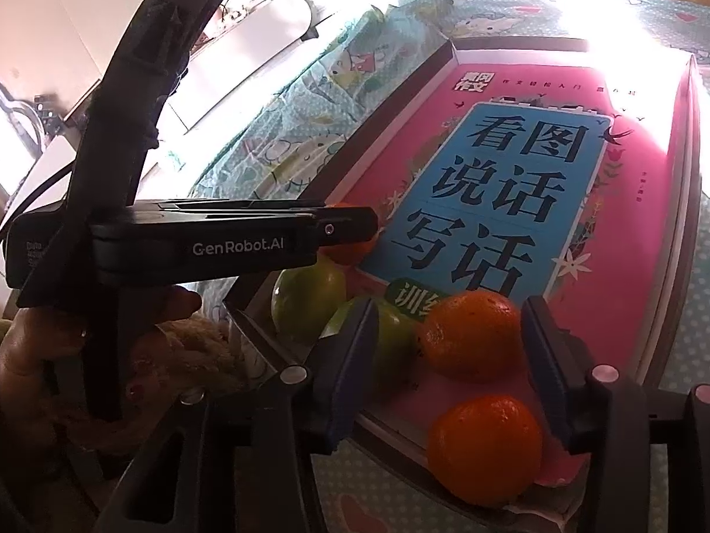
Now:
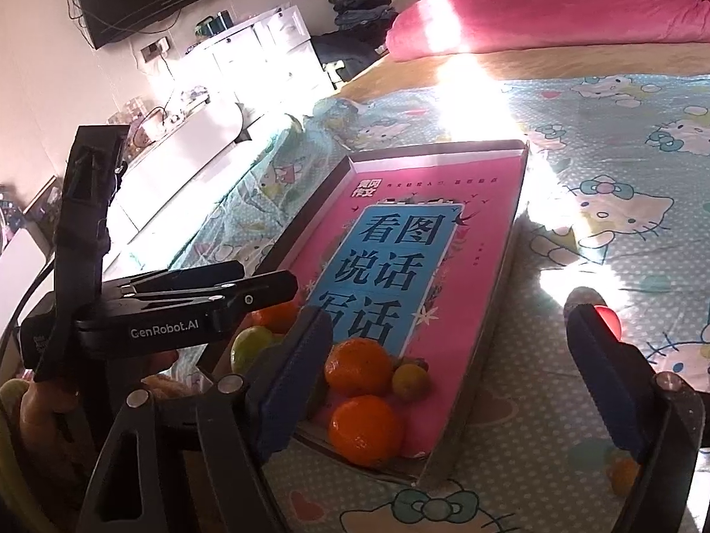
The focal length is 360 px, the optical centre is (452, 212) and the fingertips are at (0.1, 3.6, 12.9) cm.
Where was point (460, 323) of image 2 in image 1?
[623, 282]
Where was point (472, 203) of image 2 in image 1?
[624, 118]
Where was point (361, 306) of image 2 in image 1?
[472, 237]
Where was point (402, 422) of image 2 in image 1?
[540, 435]
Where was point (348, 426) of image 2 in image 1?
[463, 449]
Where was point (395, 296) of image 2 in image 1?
[525, 229]
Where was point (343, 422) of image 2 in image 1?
[455, 440]
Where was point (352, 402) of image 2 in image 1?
[471, 410]
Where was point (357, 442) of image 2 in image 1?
[475, 474]
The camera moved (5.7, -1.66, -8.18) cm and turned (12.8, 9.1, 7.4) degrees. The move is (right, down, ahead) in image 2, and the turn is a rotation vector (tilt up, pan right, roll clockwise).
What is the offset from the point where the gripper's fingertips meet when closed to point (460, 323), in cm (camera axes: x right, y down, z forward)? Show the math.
Same point in image 1: (623, 282)
Lens distortion: too large to triangulate
Depth by eye ≈ 23.8 cm
Right of the camera ≈ 0.6 cm
Down from the camera ≈ 7.6 cm
Offset = (right, down, depth) - fingertips = (0.6, 7.6, 23.8) - (0.1, 3.6, 12.9) = (0.5, 4.0, 10.9) cm
Between the fingers? no
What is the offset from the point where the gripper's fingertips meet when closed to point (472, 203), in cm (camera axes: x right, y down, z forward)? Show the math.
Same point in image 1: (624, 118)
Lens distortion: too large to triangulate
Depth by eye ≈ 33.1 cm
Right of the camera = (x - centre x) · depth / focal length = (472 - 452) · 33.1 / 360 = 1.8 cm
Down from the camera = (y - centre y) · depth / focal length = (203 - 212) · 33.1 / 360 = -0.8 cm
Offset = (right, down, depth) - fingertips = (1.8, -0.8, 33.1) - (0.1, 3.6, 12.9) = (1.7, -4.4, 20.2) cm
Between the fingers? no
